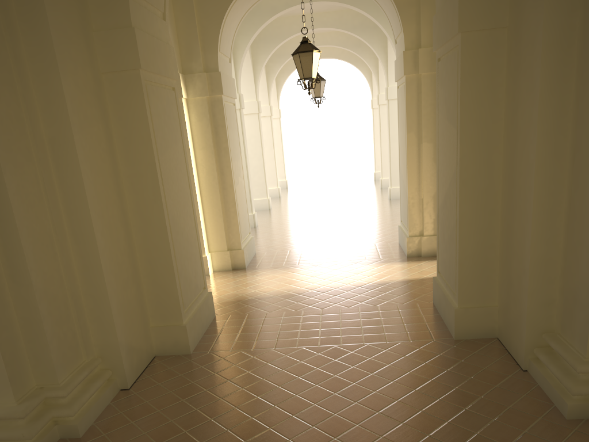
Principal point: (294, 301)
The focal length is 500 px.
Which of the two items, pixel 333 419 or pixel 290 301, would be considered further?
pixel 290 301

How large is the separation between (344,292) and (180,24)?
600cm

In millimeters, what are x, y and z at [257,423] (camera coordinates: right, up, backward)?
(-372, -1220, -5044)

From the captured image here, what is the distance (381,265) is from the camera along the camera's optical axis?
1030 centimetres

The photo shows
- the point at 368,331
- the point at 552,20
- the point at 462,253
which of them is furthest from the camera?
the point at 368,331

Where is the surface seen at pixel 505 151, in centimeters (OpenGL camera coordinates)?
(238, 170, -569)

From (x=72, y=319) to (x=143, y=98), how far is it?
8.78ft

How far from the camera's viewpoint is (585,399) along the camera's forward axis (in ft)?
15.2

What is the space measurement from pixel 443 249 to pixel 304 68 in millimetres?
3792

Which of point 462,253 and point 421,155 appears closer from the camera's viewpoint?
point 462,253

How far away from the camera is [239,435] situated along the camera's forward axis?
487 cm

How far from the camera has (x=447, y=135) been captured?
6404 millimetres

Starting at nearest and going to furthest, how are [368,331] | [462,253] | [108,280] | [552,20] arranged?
1. [552,20]
2. [108,280]
3. [462,253]
4. [368,331]

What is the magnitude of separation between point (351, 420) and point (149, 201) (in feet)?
11.9

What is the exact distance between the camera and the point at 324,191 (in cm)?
2396

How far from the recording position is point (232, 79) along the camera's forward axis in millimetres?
10971

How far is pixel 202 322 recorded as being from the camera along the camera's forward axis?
7511 mm

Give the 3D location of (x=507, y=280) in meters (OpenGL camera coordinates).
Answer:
(2.50, 0.24, -5.90)

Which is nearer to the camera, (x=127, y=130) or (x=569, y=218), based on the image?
(x=569, y=218)

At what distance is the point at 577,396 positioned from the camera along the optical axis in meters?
4.64

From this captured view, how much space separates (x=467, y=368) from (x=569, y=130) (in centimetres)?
265

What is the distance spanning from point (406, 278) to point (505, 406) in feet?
15.1

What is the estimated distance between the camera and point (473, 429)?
4602mm
